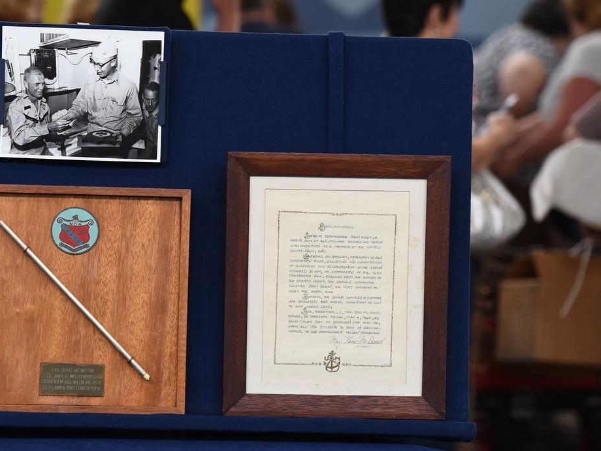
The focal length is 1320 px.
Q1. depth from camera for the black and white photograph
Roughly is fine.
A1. 7 ft.

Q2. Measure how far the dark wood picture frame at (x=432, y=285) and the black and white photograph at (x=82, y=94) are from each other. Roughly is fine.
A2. 2 ft.

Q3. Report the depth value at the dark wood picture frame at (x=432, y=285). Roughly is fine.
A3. 7 ft.

